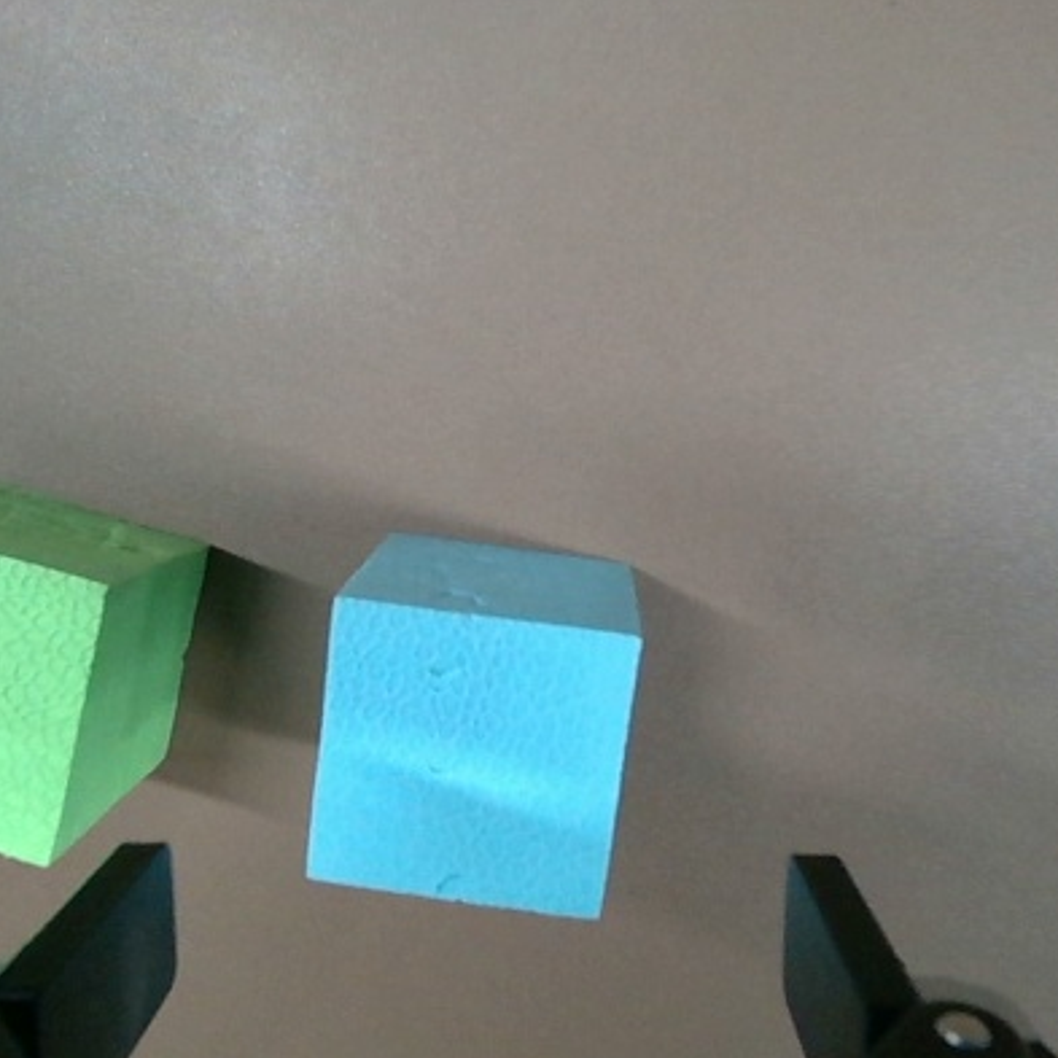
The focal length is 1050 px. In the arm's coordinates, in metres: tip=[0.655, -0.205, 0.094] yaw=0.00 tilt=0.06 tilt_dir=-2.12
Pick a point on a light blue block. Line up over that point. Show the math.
Light blue block: pixel (477, 722)
Spot straight below the gripper: (499, 806)
Gap right in the image ≈ -0.004 m
Gap up in the image ≈ 0.016 m
Image right, in the arm's axes = (cos(yaw), sin(yaw)) = (cos(0.00), sin(0.00)) = (1.000, 0.000)
Image up, in the arm's axes = (-sin(yaw), cos(yaw)) = (0.000, 1.000)
Move = gap right * image right + gap up * image up = -0.004 * (1.000, 0.000) + 0.016 * (0.000, 1.000) = (-0.004, 0.016) m
New position = tip + move = (0.655, -0.205) + (-0.004, 0.016) = (0.651, -0.189) m
Distance to move = sqrt((-0.004)^2 + 0.016^2) = 0.016 m
Lined up before the move (within 0.02 m)? 0.016 < 0.02, so yes
